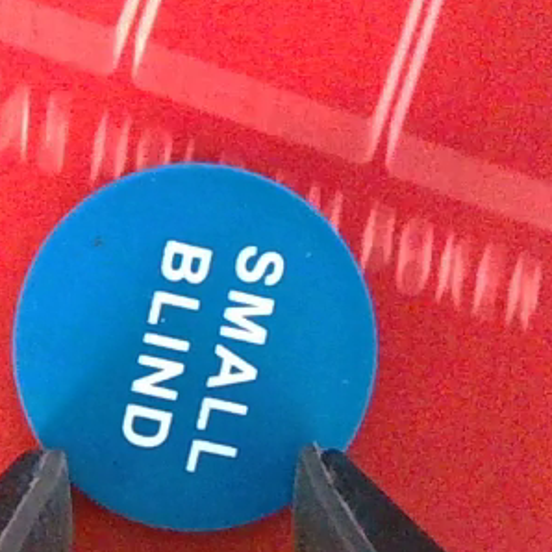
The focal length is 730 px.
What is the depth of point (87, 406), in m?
0.09
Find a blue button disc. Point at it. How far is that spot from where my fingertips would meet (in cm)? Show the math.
Where the fingertips would meet: pixel (180, 492), depth ≈ 9.5 cm
Blue button disc: pixel (195, 334), depth ≈ 9.0 cm
Forward = object depth − fingertip depth = 9.0 − 9.5 = -0.5 cm
Right of the fingertips ≈ 0.2 cm
Down from the fingertips ≈ -2.2 cm
Straight-line distance = √(forward² + right² + down²) = √((-0.5)² + 0.2² + (-2.2)²) = 2.3 cm
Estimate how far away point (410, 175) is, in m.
0.10
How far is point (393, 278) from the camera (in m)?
0.10
